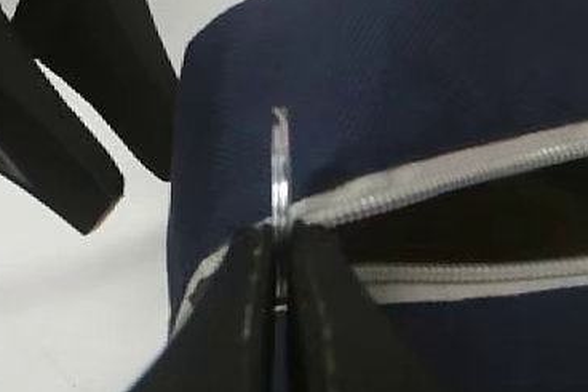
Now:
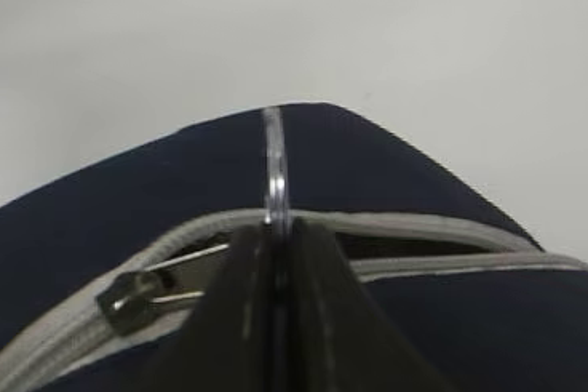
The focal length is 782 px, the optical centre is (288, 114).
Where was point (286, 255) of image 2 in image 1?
on the gripper
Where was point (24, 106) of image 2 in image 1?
hidden
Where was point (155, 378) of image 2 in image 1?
on the gripper
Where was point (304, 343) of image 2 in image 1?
on the gripper
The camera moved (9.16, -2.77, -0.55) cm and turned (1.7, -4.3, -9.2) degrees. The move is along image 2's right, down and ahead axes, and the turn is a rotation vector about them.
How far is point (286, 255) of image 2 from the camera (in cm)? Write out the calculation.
In image 1: it moves with the camera, so can't triangulate
Depth by eye ≈ 10.6 cm
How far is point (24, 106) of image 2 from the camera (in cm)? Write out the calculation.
In image 1: hidden, so can't triangulate
Depth by eye ≈ 47.7 cm
